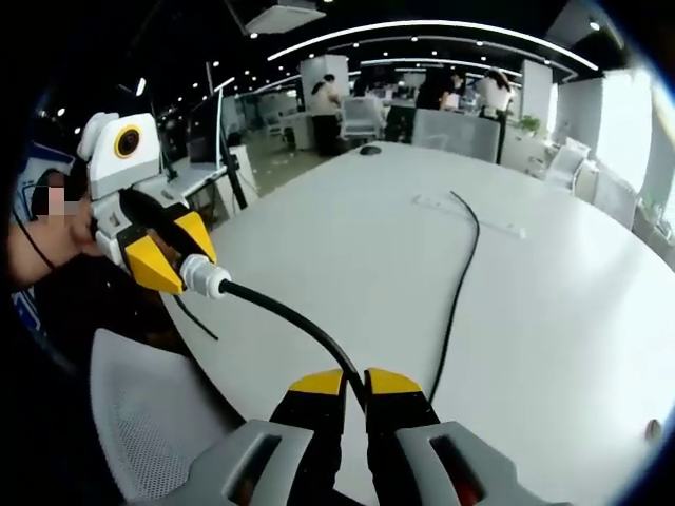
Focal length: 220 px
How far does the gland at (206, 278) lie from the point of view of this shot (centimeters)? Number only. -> 10.5
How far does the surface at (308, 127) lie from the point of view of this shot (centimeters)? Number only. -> 339.3
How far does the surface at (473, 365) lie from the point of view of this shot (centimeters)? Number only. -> 24.0
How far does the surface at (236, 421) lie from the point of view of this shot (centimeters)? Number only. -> 22.2
